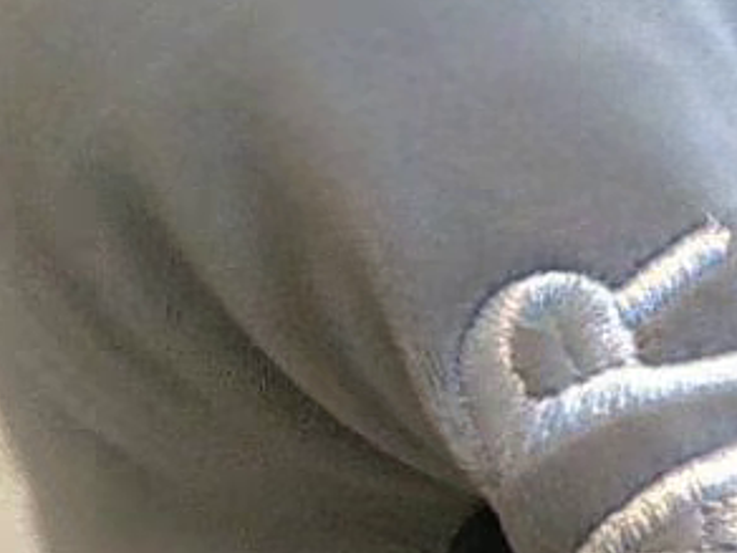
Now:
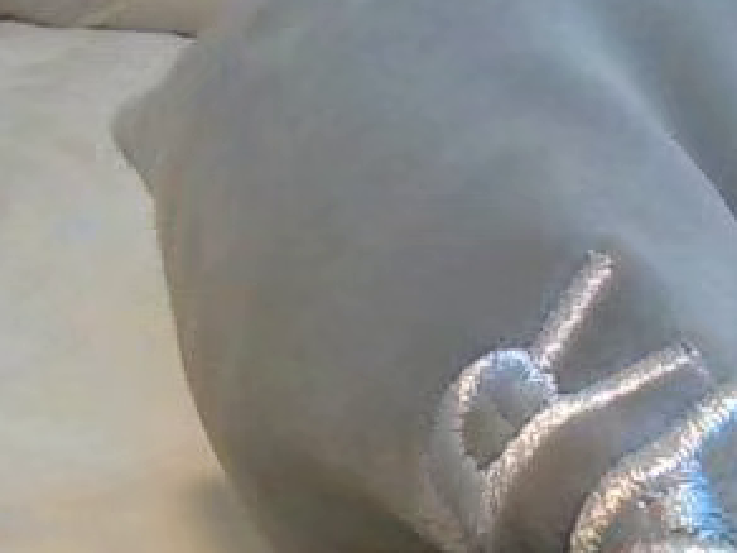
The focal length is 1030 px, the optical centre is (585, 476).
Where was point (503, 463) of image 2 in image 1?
moved
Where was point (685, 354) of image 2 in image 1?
moved
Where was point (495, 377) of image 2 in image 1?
moved
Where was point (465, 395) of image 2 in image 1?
moved
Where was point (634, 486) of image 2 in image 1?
moved
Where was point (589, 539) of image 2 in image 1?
moved
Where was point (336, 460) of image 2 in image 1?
moved
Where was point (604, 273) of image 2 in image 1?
moved
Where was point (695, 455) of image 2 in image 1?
moved
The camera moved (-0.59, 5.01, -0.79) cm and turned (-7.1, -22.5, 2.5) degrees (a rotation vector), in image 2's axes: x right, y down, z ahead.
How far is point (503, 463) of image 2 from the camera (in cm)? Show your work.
In image 1: it moved, so can't triangulate
Depth by eye ~ 7.2 cm
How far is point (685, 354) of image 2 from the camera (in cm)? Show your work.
In image 1: it moved, so can't triangulate
Depth by eye ~ 7.3 cm
